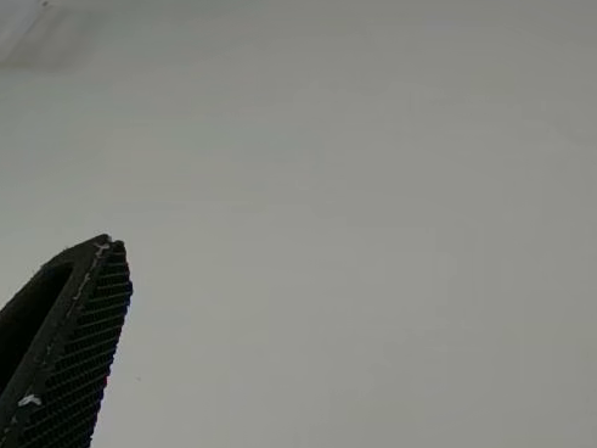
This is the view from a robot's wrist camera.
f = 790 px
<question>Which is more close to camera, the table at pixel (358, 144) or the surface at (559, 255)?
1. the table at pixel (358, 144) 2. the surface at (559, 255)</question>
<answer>2</answer>
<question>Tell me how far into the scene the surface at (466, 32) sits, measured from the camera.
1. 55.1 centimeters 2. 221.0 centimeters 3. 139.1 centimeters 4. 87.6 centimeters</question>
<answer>1</answer>
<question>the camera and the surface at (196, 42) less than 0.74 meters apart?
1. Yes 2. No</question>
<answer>1</answer>
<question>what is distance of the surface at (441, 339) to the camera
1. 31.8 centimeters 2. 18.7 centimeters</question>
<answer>1</answer>
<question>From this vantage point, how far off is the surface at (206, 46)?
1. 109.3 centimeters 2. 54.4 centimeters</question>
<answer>2</answer>
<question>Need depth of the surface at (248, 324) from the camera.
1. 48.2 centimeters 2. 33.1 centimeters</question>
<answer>2</answer>
